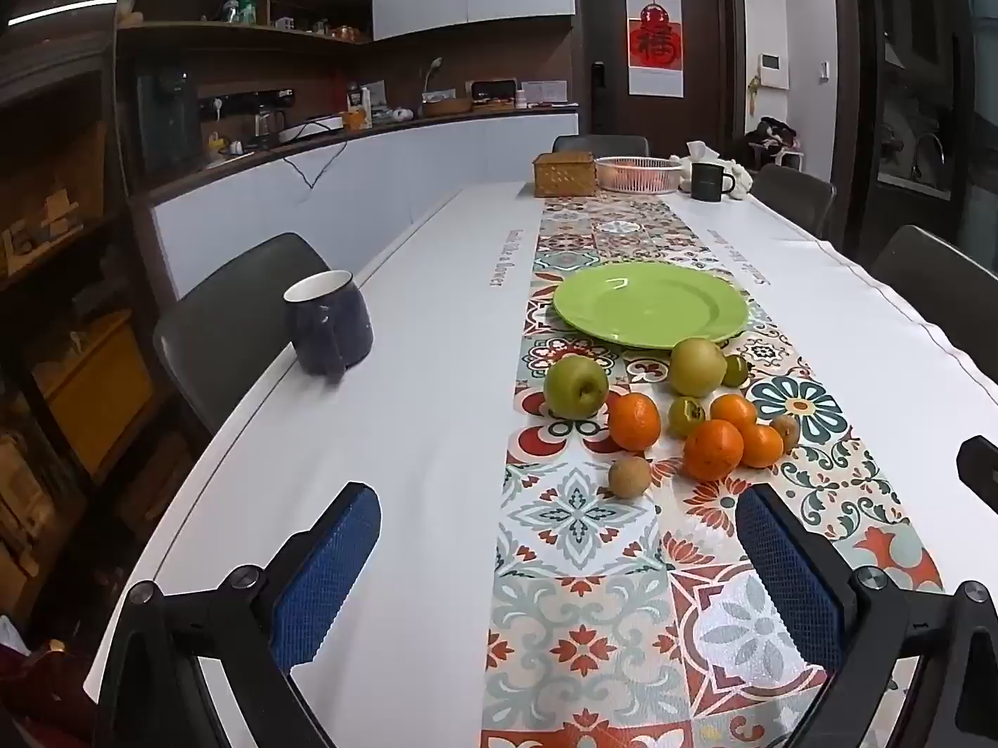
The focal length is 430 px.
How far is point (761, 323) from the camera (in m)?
0.462
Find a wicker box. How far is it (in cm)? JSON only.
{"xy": [560, 173], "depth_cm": 101.4}
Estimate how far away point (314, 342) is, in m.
0.367
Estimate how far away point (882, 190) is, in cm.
161.5
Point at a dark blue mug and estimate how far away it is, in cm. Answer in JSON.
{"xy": [325, 313], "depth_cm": 36.3}
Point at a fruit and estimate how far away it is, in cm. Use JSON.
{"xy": [576, 385], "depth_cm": 31.2}
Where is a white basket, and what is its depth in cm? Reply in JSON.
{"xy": [619, 173], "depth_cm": 106.6}
